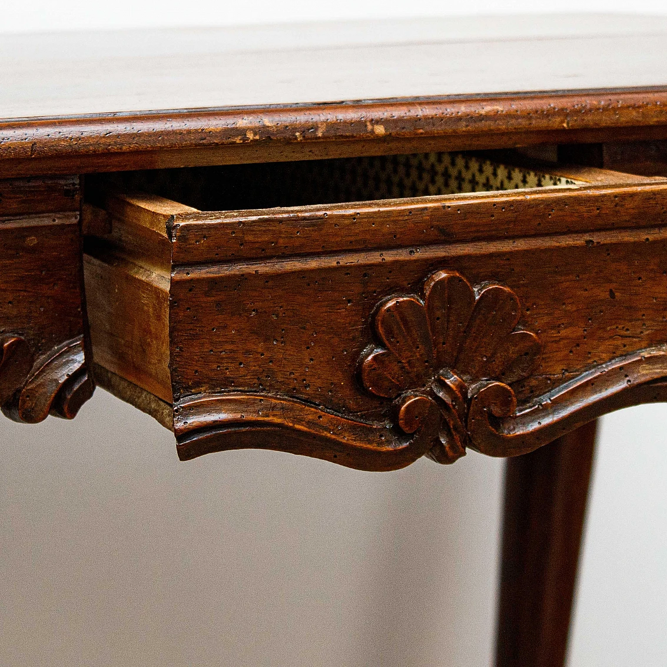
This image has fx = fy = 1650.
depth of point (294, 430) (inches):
44.1
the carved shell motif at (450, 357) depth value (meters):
1.160
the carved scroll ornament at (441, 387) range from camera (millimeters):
1160
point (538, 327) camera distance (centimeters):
118.5
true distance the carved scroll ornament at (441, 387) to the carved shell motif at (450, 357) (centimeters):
2.2
